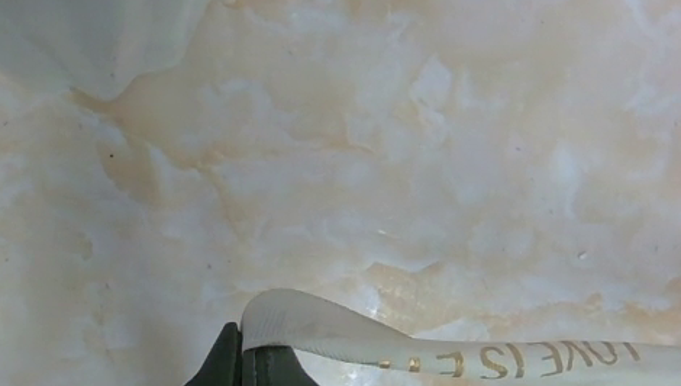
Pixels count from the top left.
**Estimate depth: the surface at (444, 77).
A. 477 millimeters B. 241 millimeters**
B

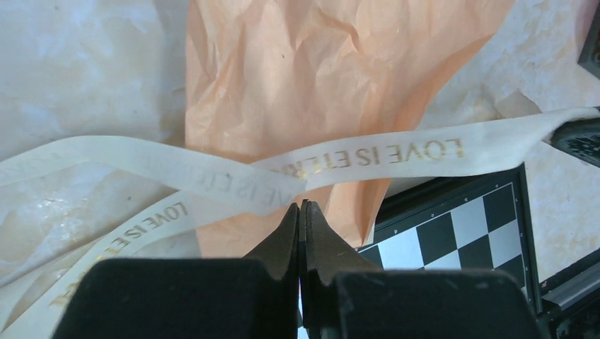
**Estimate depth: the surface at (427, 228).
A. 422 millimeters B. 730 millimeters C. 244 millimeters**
C

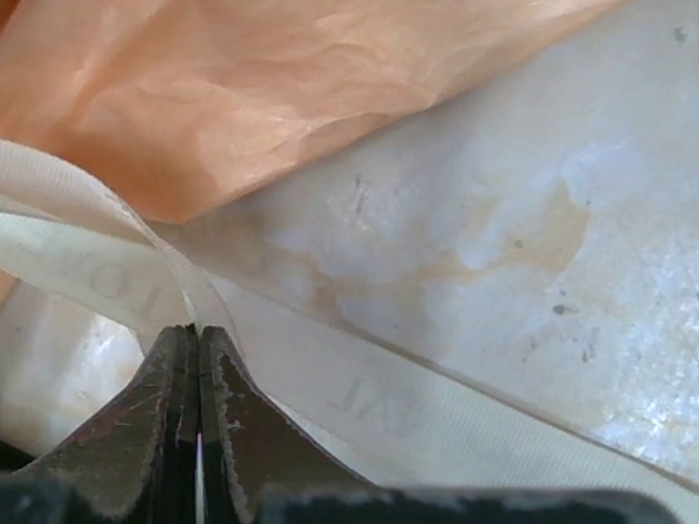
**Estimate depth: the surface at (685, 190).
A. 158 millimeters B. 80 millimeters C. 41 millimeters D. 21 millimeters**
A

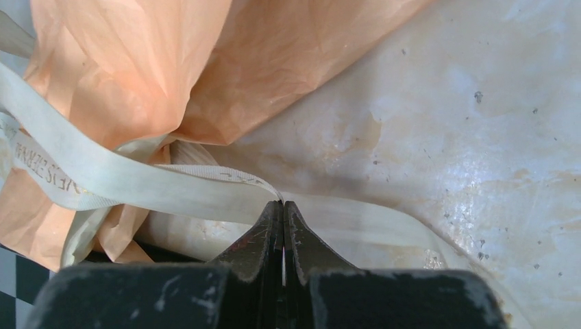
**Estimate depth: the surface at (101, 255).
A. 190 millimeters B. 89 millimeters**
A

